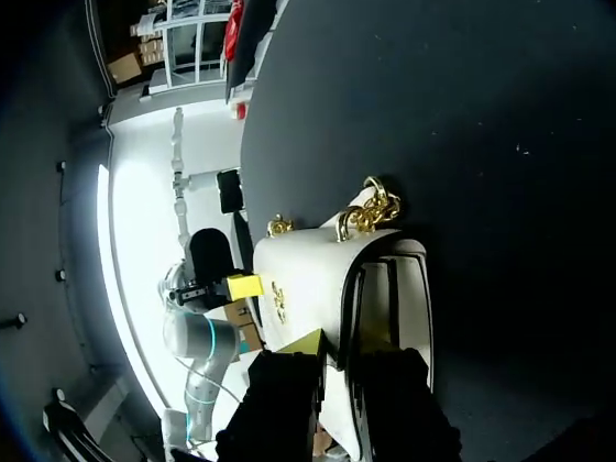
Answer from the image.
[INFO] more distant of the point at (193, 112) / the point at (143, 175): the point at (193, 112)
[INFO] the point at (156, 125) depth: 101.5 inches
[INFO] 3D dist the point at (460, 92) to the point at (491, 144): 1.0 inches
